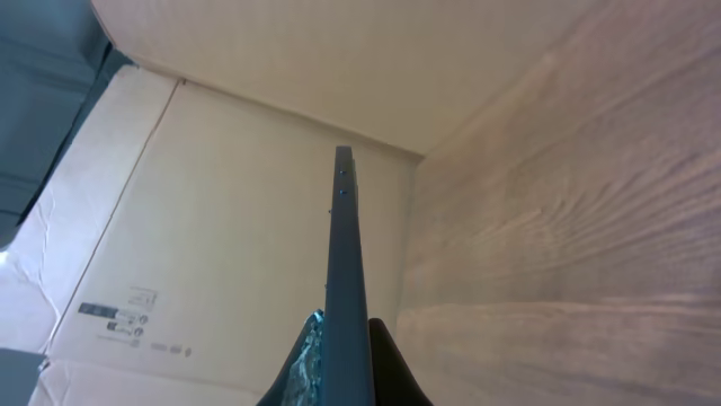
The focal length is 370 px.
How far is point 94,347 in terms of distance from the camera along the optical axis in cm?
72.9

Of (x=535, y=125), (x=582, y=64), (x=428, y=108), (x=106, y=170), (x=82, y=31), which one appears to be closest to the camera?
(x=582, y=64)

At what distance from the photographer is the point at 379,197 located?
96.5 centimetres

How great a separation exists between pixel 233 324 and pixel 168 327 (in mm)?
133

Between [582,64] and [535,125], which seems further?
[535,125]

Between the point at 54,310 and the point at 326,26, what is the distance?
0.770 m

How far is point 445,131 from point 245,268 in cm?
55.3

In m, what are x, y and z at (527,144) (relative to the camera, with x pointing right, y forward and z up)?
(0.256, 0.547, 0.085)

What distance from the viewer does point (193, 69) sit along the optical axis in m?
0.851

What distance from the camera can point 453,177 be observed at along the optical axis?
2.530 feet

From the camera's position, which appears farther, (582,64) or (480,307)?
(480,307)

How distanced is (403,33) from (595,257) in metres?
0.426

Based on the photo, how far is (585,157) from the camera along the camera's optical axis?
43.0cm

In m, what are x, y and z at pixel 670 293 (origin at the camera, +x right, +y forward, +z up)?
(0.263, 0.303, -0.077)

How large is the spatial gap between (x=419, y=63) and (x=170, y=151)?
62.6 cm

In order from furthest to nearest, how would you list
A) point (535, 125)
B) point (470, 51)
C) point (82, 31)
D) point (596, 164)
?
1. point (82, 31)
2. point (470, 51)
3. point (535, 125)
4. point (596, 164)

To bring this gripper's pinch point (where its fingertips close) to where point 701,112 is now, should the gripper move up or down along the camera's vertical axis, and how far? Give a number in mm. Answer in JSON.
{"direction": "up", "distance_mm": 112}

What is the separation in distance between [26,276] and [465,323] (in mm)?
863

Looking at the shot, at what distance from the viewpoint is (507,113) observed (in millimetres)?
620

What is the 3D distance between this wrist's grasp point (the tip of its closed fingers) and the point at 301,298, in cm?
78.6

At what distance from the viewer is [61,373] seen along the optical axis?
705 millimetres

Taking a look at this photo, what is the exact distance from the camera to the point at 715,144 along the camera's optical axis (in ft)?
0.979

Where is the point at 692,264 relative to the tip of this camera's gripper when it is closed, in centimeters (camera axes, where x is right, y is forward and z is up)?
(27.2, 19.9, -1.6)

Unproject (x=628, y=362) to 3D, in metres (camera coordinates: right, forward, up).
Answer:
(0.242, 0.324, -0.144)

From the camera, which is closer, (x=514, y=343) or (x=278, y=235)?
(x=514, y=343)

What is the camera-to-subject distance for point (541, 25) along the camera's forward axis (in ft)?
1.690

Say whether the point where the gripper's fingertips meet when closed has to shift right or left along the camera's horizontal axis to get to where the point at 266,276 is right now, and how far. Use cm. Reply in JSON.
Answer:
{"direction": "left", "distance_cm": 21.0}
